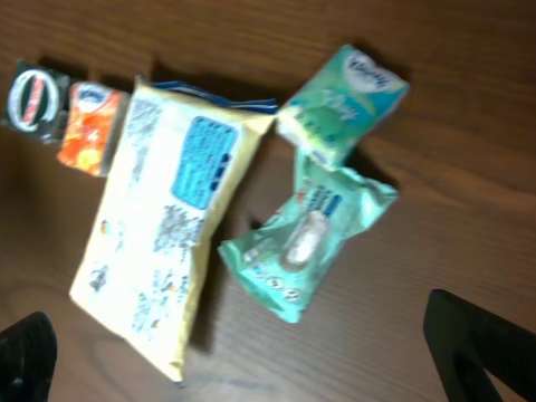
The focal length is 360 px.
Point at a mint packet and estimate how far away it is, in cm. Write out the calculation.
Location: (354, 93)
Endpoints: (300, 149), (377, 66)
Size in the image = √((377 − 300)² + (149 − 66)²) = 113 px
Physical size ≈ 7.3 cm
Depth = focal length × physical size / size in the image = 360 × 7.3 / 113 = 23.3 cm
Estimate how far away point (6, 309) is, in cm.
37.4
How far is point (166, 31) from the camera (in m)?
0.308
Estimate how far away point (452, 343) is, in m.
0.079
